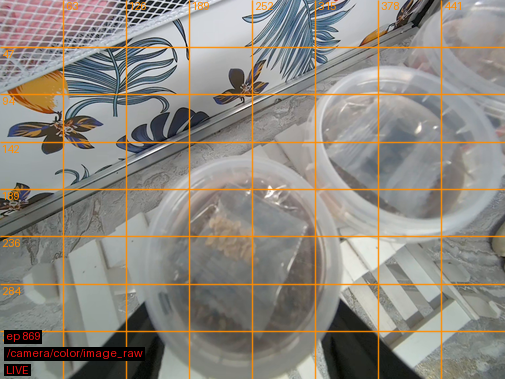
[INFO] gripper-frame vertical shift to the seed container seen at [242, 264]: up 2.6 cm
